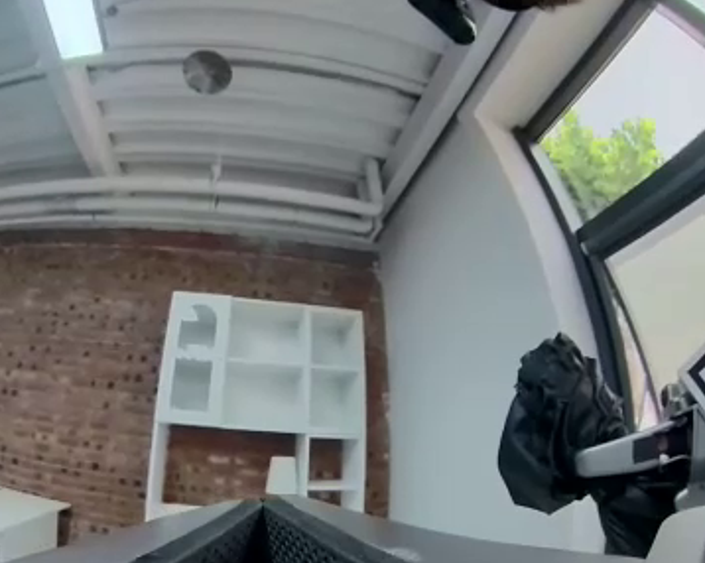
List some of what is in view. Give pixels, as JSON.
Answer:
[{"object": "umbrella", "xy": [558, 422]}]

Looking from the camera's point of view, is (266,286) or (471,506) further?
(266,286)

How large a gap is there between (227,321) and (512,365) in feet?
4.015

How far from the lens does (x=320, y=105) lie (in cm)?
165.7

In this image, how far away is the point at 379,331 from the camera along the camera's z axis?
1989 mm

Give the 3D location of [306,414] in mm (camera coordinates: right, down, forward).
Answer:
(-190, 606, 1273)

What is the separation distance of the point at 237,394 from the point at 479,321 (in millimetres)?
1207

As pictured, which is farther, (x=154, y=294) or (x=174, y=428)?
(x=154, y=294)

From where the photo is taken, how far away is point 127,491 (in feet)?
3.172

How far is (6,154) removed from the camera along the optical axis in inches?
45.92

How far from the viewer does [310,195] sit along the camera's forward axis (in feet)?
5.599

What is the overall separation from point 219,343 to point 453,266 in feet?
3.888

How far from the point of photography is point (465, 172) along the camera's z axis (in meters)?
1.541

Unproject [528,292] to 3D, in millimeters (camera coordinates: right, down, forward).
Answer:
(656, 18, 1122)

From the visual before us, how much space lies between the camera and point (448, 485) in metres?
1.192

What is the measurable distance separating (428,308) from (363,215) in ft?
2.374

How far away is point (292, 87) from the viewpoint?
1.533 meters
